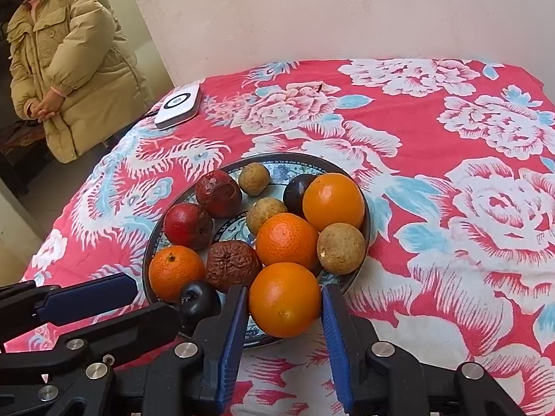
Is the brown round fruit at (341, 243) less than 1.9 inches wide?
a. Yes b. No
a.
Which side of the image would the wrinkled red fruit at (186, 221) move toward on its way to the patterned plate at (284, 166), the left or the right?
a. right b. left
a.
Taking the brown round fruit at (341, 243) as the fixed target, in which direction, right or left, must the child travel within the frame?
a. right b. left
a.
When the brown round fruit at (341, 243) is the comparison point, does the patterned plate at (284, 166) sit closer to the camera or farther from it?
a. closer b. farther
b.
